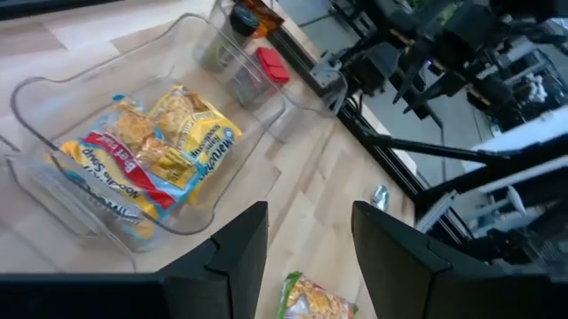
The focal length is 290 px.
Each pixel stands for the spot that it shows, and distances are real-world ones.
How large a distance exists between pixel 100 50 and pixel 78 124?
4.72 inches

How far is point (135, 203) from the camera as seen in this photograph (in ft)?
0.867

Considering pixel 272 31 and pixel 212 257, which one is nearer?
pixel 212 257

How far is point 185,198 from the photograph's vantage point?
311 millimetres

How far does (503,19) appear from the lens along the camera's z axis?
14.17 inches

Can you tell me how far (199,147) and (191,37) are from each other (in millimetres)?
250

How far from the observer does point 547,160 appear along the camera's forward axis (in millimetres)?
577

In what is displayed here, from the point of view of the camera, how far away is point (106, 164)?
0.829ft

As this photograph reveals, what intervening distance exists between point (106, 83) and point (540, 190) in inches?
128.04

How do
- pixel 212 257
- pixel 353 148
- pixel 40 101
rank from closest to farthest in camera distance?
pixel 212 257, pixel 40 101, pixel 353 148

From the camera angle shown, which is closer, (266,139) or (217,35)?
(217,35)

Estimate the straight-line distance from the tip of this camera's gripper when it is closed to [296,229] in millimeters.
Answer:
353

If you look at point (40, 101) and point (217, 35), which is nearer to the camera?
point (40, 101)

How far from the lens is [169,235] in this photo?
32.0 cm

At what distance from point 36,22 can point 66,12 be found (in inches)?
1.62

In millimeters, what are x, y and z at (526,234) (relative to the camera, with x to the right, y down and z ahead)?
(604, 182, 714)

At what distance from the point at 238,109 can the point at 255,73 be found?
6.8cm

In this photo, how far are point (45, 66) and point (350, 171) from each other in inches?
20.79

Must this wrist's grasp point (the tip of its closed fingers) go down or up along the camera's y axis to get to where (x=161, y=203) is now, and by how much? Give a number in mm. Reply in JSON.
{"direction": "down", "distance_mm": 22}

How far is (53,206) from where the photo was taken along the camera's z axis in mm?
265

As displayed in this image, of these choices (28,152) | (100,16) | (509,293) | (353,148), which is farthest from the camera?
(353,148)

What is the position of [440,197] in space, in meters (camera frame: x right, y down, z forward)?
(0.389, 0.089, 0.722)

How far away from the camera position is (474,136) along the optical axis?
4.956 meters

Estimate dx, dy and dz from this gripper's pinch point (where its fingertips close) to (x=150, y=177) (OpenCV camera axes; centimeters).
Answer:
(-14.1, -0.4, 16.7)

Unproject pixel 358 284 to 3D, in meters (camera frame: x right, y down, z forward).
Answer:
(0.121, 0.207, 0.482)

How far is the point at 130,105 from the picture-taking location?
284 millimetres

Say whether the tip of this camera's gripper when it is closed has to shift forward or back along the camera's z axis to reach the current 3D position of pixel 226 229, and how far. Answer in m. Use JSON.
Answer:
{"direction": "back", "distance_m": 0.030}
